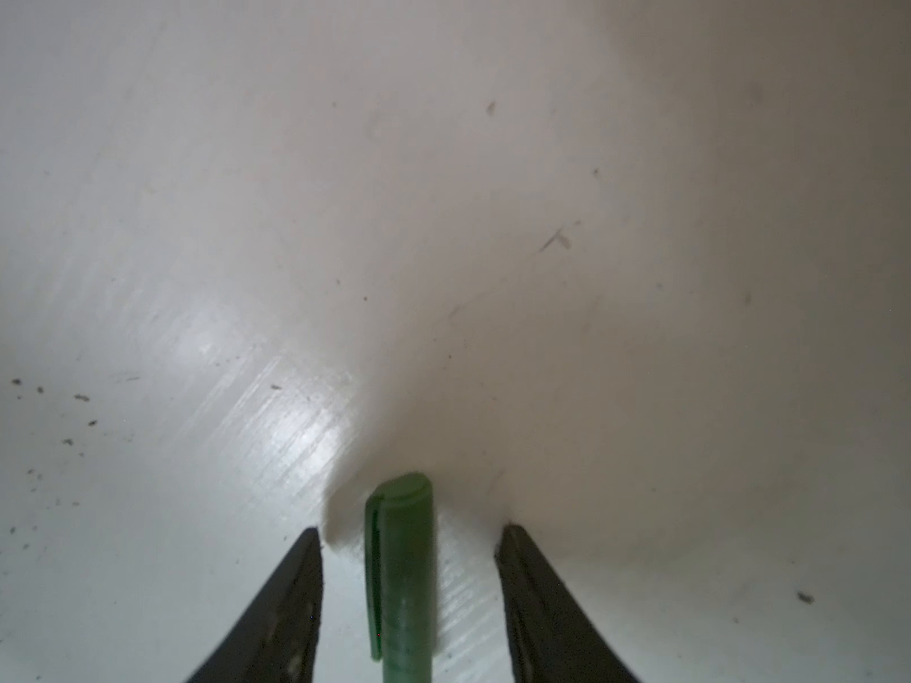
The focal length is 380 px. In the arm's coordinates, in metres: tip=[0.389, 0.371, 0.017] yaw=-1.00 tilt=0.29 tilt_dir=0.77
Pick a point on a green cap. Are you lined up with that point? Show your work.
Green cap: at (402, 579)
Going straight down, the gripper lands at: (408, 550)
Error right in the picture ≈ -0.001 m
Error up in the picture ≈ -0.005 m
Picture right, in the arm's axes = (cos(yaw), sin(yaw)) = (cos(-1.00), sin(-1.00)) = (0.540, -0.841)
Picture up, in the arm's axes = (-sin(yaw), cos(yaw)) = (0.841, 0.540)
Move = error right * picture right + error up * picture up = -0.001 * (0.540, -0.841) + (-0.005) * (0.841, 0.540) = (-0.005, -0.002) m
Target = tip + move = (0.389, 0.371) + (-0.005, -0.002) = (0.384, 0.369) m
Distance to move = sqrt((-0.005)^2 + (-0.002)^2) = 0.005 m
Lined up (within 0.02 m)? 0.005 < 0.02, so yes
